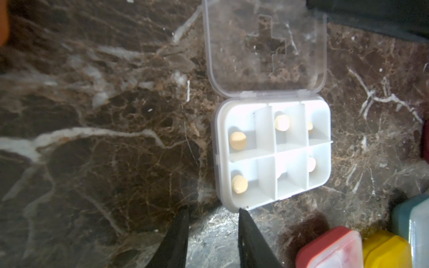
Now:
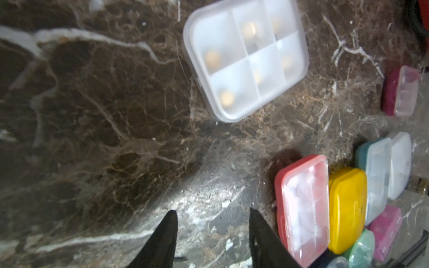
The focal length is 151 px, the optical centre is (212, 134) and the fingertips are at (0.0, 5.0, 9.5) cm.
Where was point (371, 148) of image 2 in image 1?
[414, 212]
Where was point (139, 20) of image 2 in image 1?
[145, 107]
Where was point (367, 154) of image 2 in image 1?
[410, 219]
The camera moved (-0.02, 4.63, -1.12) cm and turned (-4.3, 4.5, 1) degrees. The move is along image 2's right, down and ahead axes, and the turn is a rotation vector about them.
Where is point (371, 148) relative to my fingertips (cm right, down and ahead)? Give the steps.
In image 1: (414, 212)
Lens distortion: small, but non-square pixels can throw off triangulation
Depth by eye ≈ 20.3 cm
Right of the camera ≈ 21.6 cm
Down from the camera ≈ 1.8 cm
Offset = (right, down, depth) − fingertips = (21.6, 1.8, 20.3) − (0.0, 5.0, 9.5) = (21.6, -3.2, 10.8) cm
Would the fingertips close on that exact spot? no
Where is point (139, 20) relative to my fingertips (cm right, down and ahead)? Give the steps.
In image 1: (145, 107)
Lens distortion: small
With the camera's turn undone = (145, 107) rotated by (4.3, -4.5, -1) degrees = (128, 95)
Parallax in y = 95 − 20 = 75 px
Pixels from centre = 95 − 134 = -39 px
Depth = (focal length × move down − pixels from centre × move ahead) / parallax = (151 × 4.63 − (-39) × (-1.12)) / 75 = (699.13 − 43.68) / 75 = 655.45 / 75 = 8.7 cm
Right of the camera ≈ -4.2 cm
Down from the camera ≈ -6.2 cm
Offset = (right, down, depth) − fingertips = (-4.2, -6.2, 8.7) − (0.0, 5.0, 9.5) = (-4.2, -11.2, -0.8) cm
Would the fingertips close on that exact spot? no
